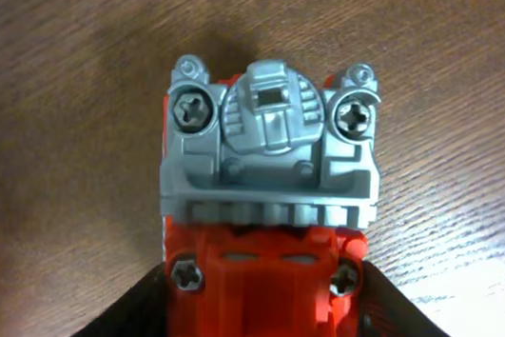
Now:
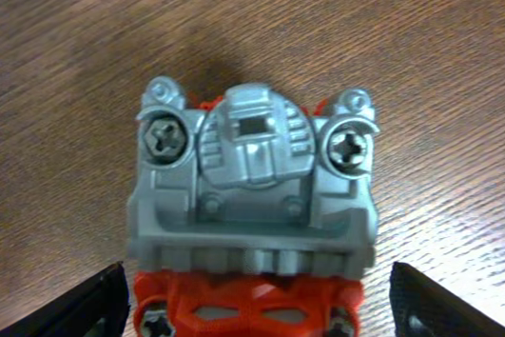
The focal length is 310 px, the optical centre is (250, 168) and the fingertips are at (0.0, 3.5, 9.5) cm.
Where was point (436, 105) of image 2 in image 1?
[429, 64]
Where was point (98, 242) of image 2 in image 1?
[111, 193]
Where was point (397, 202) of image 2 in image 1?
[391, 158]
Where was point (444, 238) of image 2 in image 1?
[435, 193]
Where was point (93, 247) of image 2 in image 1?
[107, 198]
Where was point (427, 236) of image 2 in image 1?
[419, 191]
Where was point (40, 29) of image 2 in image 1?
out of view
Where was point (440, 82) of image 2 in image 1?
[434, 42]
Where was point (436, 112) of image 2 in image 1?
[429, 72]
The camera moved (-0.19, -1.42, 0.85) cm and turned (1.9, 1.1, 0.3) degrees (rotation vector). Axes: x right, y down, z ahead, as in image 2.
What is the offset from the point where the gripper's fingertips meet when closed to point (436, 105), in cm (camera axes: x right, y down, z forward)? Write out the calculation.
In image 1: (429, 64)
Lens distortion: small
With the camera's turn undone = (429, 64) rotated by (-1.9, -1.1, -0.3) degrees = (419, 75)
Disparity in y = 75 - 105 = -30 px
Pixels from centre = 75 - 168 = -93 px
Depth = (focal length · move down - pixels from centre · move ahead) / disparity = (310 · (-1.42) - (-93) · 0.85) / (-30) = (-440.2 - (-79.05)) / (-30) = -361.15 / (-30) = 12.0 cm
Right of the camera = (x - centre x) · depth / focal length = (436 - 250) · 12.0 / 310 = 7.2 cm
Down from the camera = (y - centre y) · depth / focal length = (105 - 168) · 12.0 / 310 = -2.4 cm
From the fingertips = (right, down, depth) - fingertips = (7.2, -2.4, 12.0) - (0.0, 3.5, 9.5) = (7.2, -5.9, 2.5) cm
Is that point where the fingertips would close? no
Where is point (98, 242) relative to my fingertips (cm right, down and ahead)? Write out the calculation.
In image 1: (111, 193)
Lens distortion: small
With the camera's turn undone = (111, 193) rotated by (-1.9, -1.1, -0.3) degrees = (103, 204)
Disparity in y = 204 - 242 = -38 px
Pixels from centre = 204 - 168 = 36 px
Depth = (focal length · move down - pixels from centre · move ahead) / disparity = (310 · (-1.42) - 36 · 0.85) / (-38) = (-440.2 - 30.6) / (-38) = -470.8 / (-38) = 12.4 cm
Right of the camera = (x - centre x) · depth / focal length = (98 - 250) · 12.4 / 310 = -6.1 cm
Down from the camera = (y - centre y) · depth / focal length = (242 - 168) · 12.4 / 310 = 3.0 cm
From the fingertips = (right, down, depth) - fingertips = (-6.1, 3.0, 12.4) - (0.0, 3.5, 9.5) = (-6.1, -0.5, 2.9) cm
Is that point where the fingertips would close? no
